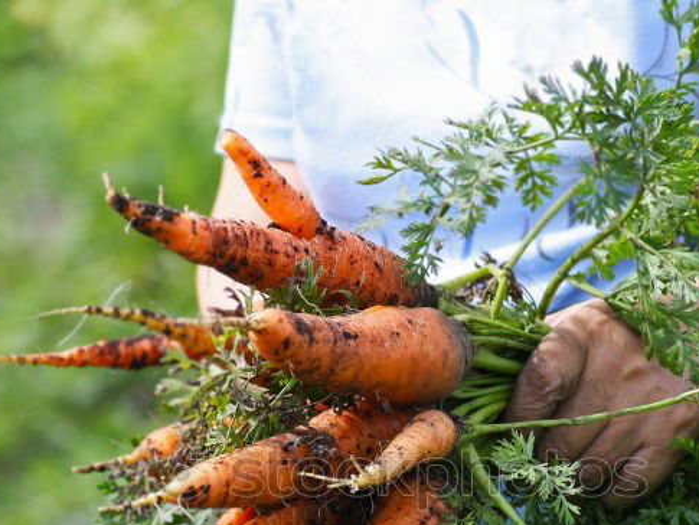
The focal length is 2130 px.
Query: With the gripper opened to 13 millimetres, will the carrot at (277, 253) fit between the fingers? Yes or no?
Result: no
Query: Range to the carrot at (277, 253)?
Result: About 1019 millimetres.
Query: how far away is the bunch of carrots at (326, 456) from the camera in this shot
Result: 1022 millimetres or so.
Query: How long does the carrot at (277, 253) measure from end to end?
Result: Maybe 163 millimetres.
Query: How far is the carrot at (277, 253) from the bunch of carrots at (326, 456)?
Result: Approximately 100 millimetres.
